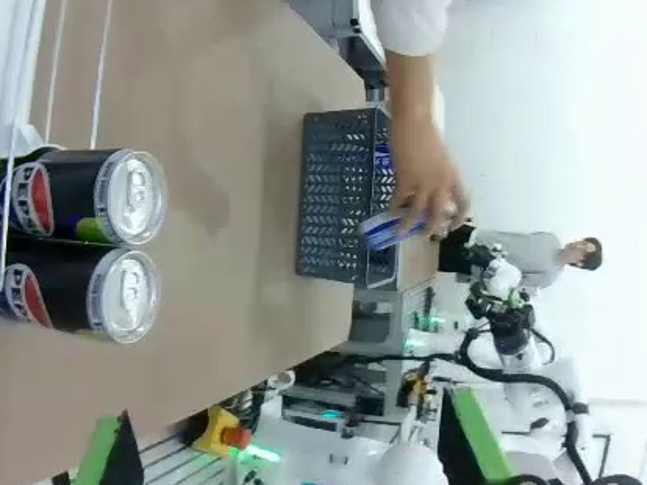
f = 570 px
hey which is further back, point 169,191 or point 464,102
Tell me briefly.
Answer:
point 464,102
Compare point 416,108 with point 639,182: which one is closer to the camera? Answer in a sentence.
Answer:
The closer one is point 416,108.
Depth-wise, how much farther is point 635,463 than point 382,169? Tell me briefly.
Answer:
Around 286cm deeper.
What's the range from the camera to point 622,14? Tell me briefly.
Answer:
Roughly 374cm from the viewpoint.
